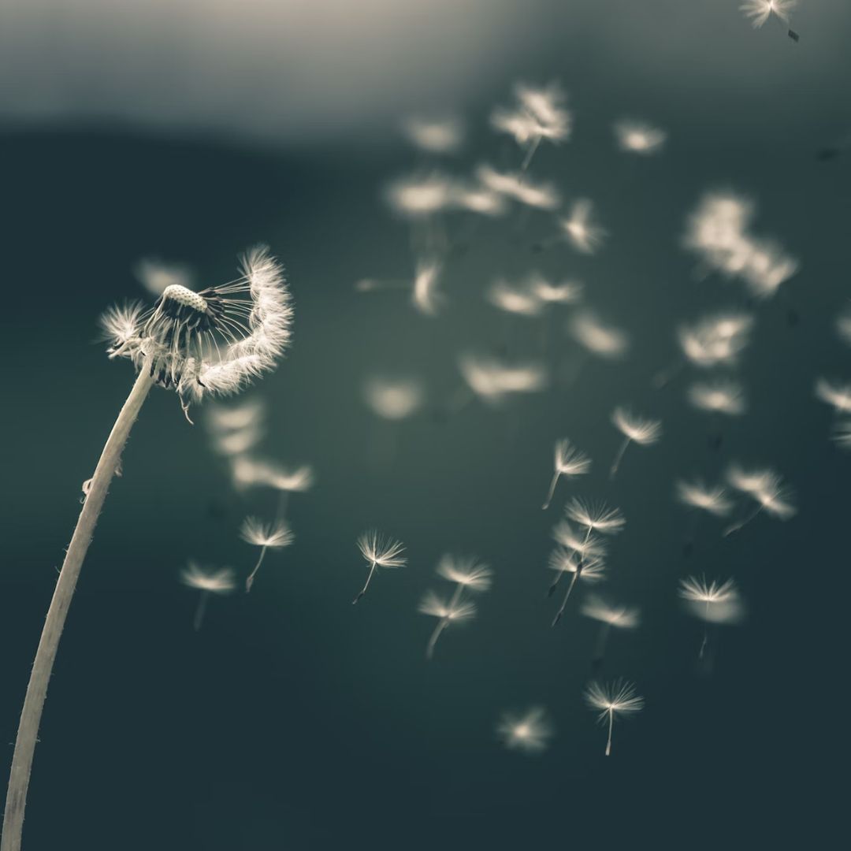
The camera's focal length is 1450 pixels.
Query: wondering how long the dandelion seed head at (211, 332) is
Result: 4.0 cm or so.
